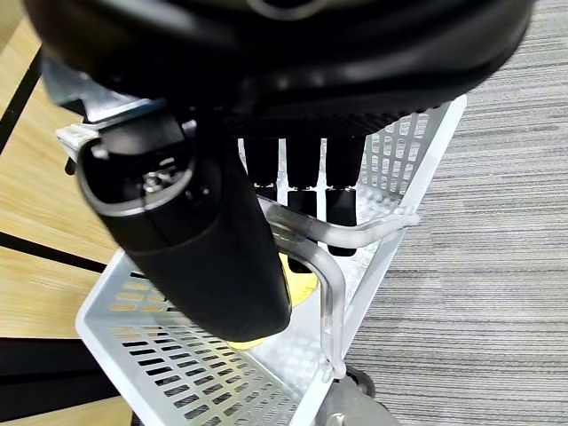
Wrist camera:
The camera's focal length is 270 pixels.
The camera's distance to the spot at pixel x=524, y=146 is greater than its distance to the spot at pixel x=512, y=317 by 11.7 cm.
In the depth comparison of the spot at pixel x=333, y=121 and the spot at pixel x=544, y=337, the closer one is the spot at pixel x=333, y=121.
Subtracting the depth of the spot at pixel x=129, y=186 from that of the spot at pixel x=185, y=331 gives 29.5 cm.
The z-distance from the camera to the spot at pixel x=333, y=125 is 6.6 cm.
As the crow flies, the spot at pixel x=544, y=337 to the spot at pixel x=333, y=121 is 68.6 cm.
The actual distance between the spot at pixel x=512, y=317 and the spot at pixel x=185, y=331 is close to 59.8 cm.
